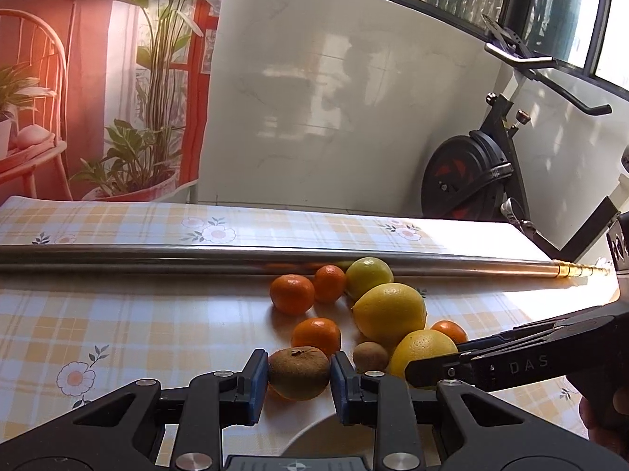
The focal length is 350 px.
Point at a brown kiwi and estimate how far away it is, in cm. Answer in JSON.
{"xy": [299, 372], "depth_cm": 13.2}
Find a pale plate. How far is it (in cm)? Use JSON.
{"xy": [318, 437], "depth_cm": 19.5}
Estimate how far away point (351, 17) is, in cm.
106.6
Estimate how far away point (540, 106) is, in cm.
108.1
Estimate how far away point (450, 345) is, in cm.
24.2
